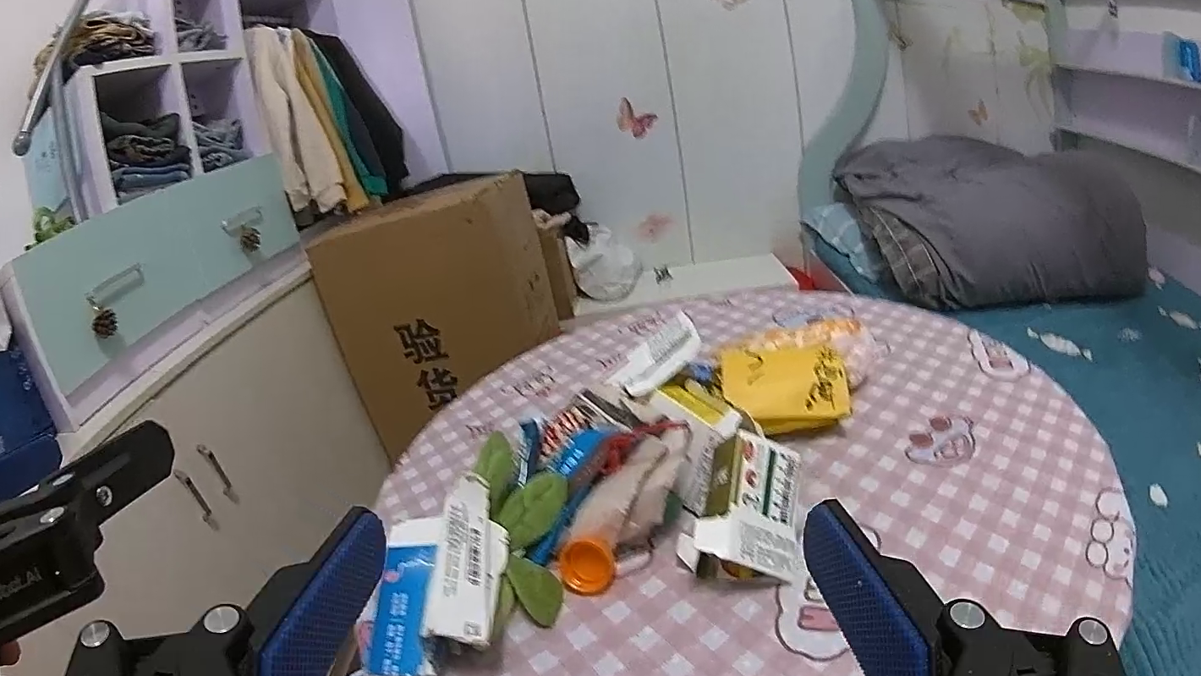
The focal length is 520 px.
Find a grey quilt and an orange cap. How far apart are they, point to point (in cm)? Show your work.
Grey quilt: at (990, 229), depth ≈ 87.8 cm
Orange cap: at (589, 565), depth ≈ 27.3 cm
Offset across the image ≈ 96.0 cm
Depth offset = 87.8 - 27.3 = 60.5 cm
Straight-line distance = √(offset across the image² + depth offset²) = √(96.0² + 60.5²) = 113.5 cm
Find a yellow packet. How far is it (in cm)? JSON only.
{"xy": [787, 377], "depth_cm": 34.5}
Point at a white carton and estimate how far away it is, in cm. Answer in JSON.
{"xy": [470, 559], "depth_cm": 25.1}
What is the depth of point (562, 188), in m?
1.462
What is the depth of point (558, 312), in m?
1.437
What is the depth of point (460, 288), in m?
1.013
